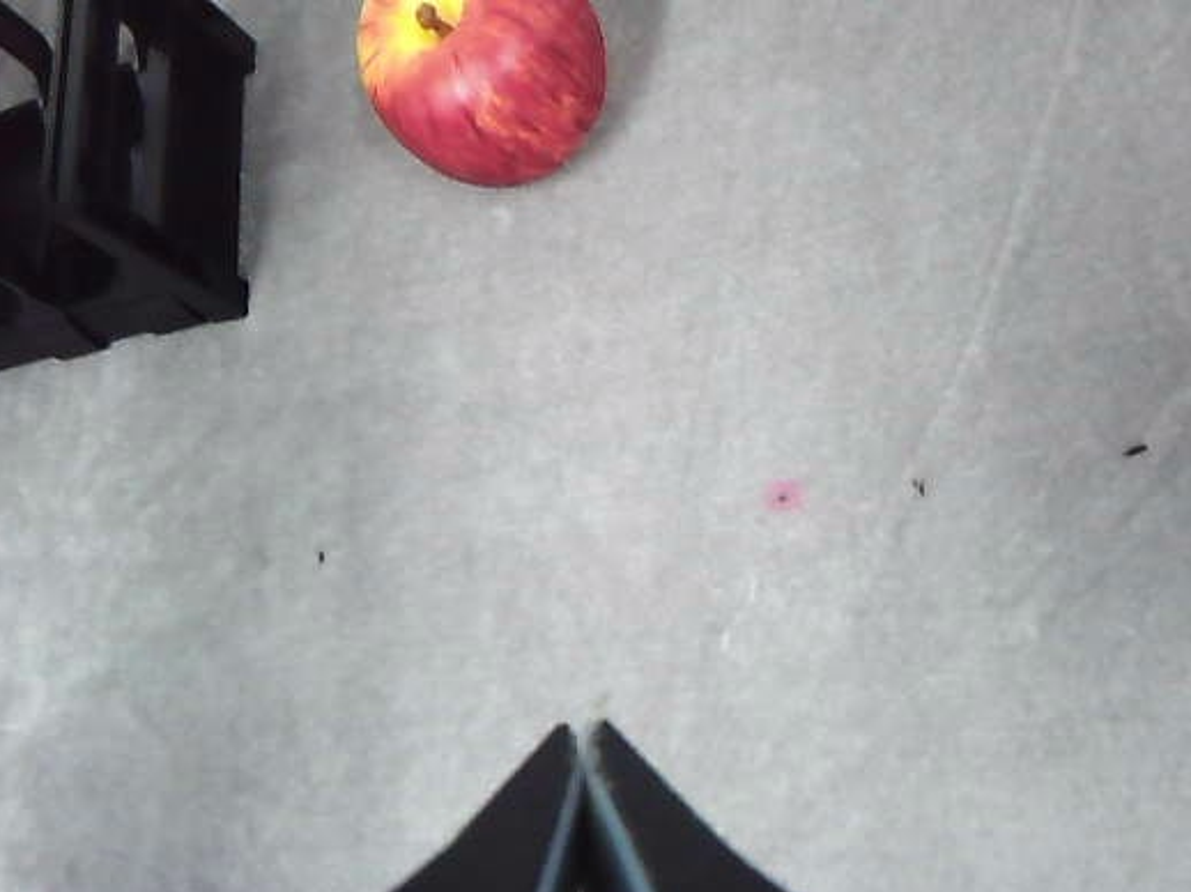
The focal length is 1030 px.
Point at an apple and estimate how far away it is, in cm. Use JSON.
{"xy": [490, 86], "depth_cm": 29.7}
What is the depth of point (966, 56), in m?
0.304
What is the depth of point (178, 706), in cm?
36.9
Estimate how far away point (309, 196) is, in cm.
39.2
